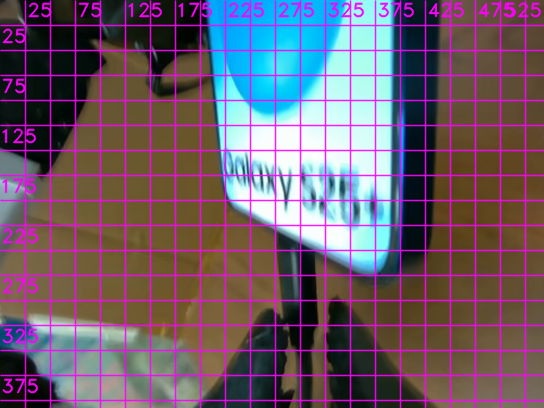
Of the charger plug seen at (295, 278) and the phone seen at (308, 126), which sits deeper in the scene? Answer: The charger plug
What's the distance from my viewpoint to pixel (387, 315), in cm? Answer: About 44.4 centimeters
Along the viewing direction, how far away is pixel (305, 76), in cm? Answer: About 6.0 centimeters
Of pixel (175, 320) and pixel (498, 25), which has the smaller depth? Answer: Pixel (498, 25)
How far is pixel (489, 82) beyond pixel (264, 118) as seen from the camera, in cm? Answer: About 35.6 centimeters
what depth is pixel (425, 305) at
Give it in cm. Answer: About 40.5 centimeters
